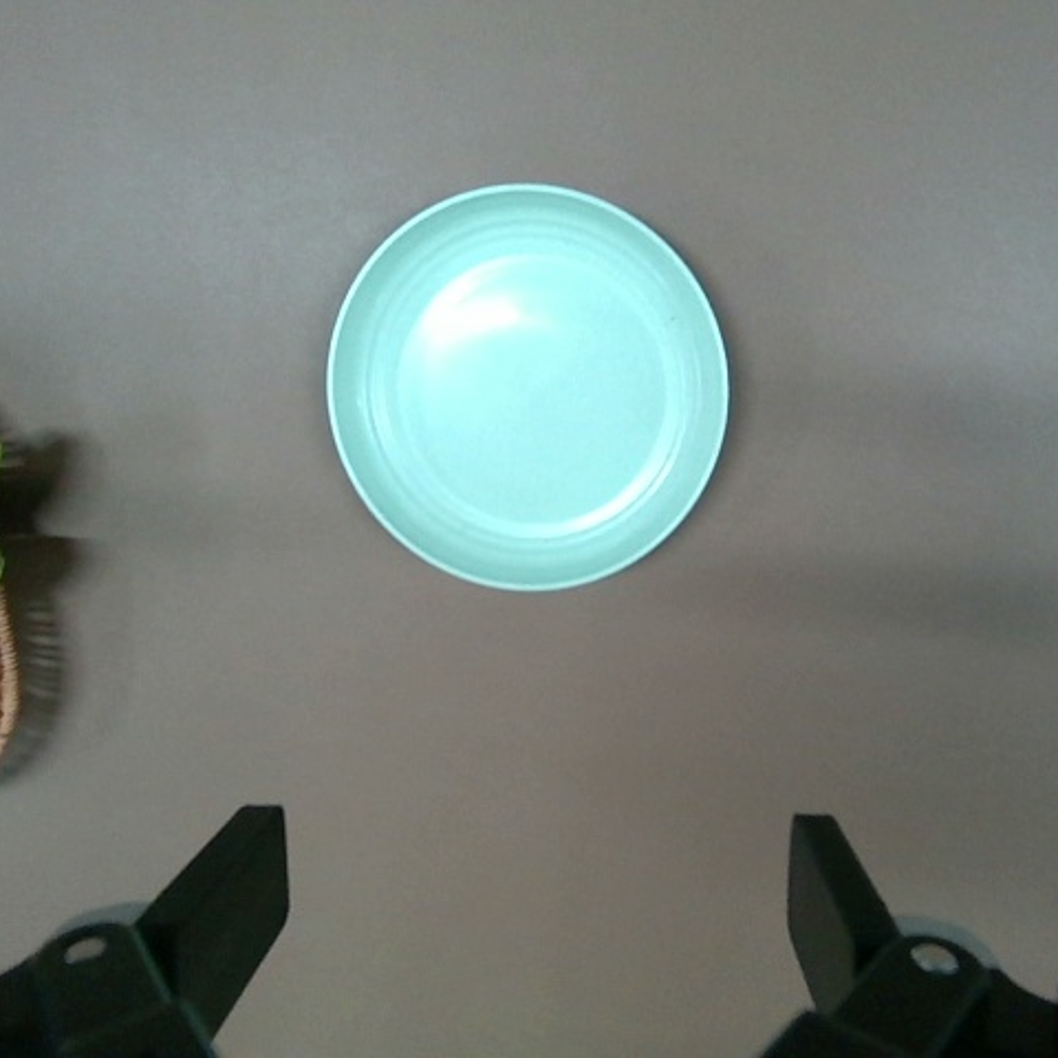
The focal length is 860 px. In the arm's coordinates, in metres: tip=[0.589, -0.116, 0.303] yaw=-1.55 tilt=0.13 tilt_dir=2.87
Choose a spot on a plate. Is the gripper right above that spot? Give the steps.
Plate: pixel (530, 369)
Where the gripper would land: (594, 538)
Error right in the picture ≈ -0.031 m
Error up in the picture ≈ 0.088 m
Picture right, in the arm's axes = (cos(yaw), sin(yaw)) = (cos(-1.55), sin(-1.55)) = (0.021, -1.000)
Picture up, in the arm's axes = (-sin(yaw), cos(yaw)) = (1.000, 0.021)
Move = error right * picture right + error up * picture up = -0.031 * (0.021, -1.000) + 0.088 * (1.000, 0.021) = (0.087, 0.033) m
New position = tip + move = (0.589, -0.116) + (0.087, 0.033) = (0.676, -0.083) m
Distance to move = sqrt(0.087^2 + 0.033^2) = 0.093 m
Lined up (within 0.02 m)? 0.093 >= 0.02, so no
